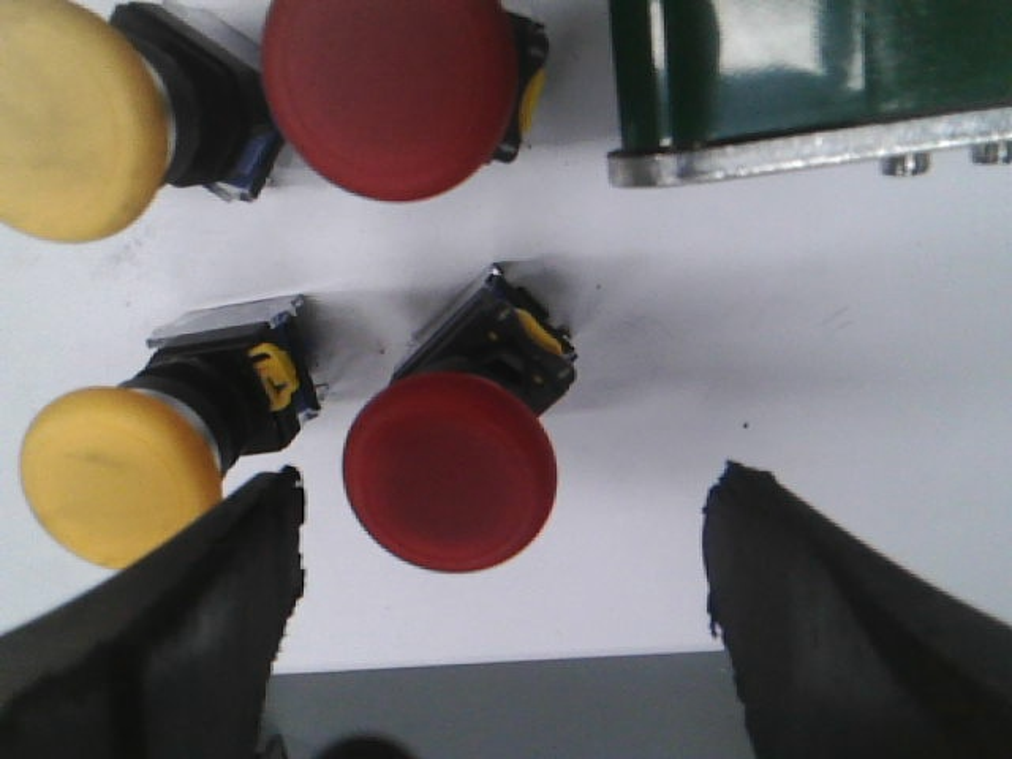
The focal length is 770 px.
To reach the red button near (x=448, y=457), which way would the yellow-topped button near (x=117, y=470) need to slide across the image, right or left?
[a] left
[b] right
[b]
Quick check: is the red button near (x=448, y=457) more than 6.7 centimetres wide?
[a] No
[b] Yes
[a]
